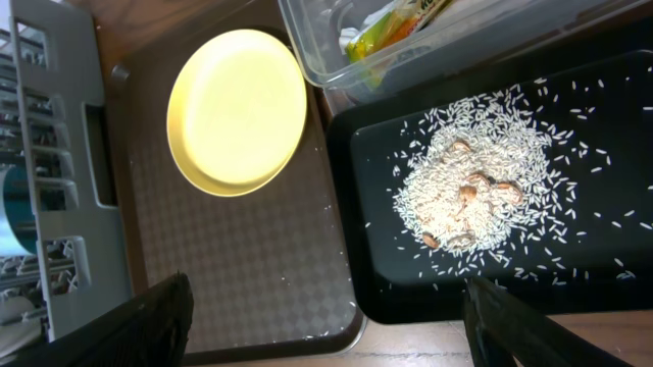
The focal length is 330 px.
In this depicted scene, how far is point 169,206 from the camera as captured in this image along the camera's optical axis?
0.415 meters

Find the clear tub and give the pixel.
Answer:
[305,30]

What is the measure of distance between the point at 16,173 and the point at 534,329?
530mm

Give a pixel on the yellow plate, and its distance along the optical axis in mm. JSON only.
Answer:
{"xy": [237, 110], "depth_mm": 380}

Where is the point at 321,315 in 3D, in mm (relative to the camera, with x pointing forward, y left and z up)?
(332, 2, -134)

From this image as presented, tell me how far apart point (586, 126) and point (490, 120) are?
0.224ft

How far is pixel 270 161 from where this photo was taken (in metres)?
0.358

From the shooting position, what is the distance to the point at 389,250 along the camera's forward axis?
31.1 centimetres

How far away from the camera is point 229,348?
37.2 cm

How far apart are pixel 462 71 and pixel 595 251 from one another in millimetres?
176

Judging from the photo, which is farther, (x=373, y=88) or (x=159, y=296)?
(x=373, y=88)

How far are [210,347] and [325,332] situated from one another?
14.9 centimetres

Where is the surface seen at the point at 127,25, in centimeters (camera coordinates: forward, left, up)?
(47.0, 28.2, 22.4)

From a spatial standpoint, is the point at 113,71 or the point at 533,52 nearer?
the point at 533,52

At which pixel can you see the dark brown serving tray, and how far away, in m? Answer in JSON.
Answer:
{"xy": [245, 266], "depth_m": 0.368}

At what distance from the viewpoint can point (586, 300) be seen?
0.246 metres

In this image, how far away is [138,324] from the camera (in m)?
0.077

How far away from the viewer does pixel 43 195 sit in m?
0.377

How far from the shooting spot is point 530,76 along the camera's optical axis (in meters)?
0.271

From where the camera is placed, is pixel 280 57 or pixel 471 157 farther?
pixel 280 57

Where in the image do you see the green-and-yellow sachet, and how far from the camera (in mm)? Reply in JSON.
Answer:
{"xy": [393, 24], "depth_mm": 281}
